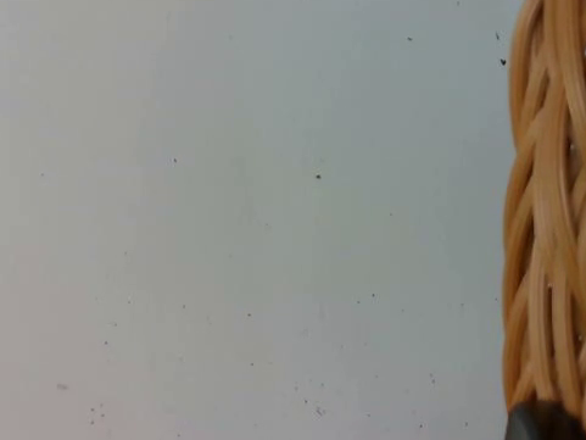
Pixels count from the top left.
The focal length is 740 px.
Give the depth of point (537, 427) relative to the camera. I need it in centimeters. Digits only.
10.2
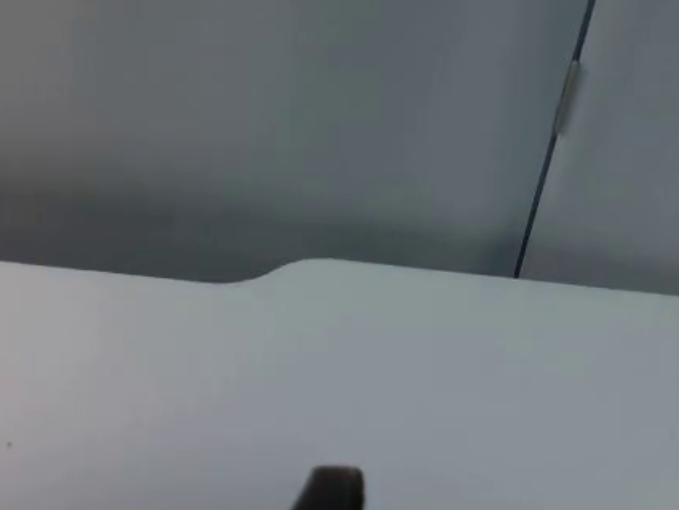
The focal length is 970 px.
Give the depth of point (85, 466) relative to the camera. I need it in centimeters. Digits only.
46.8
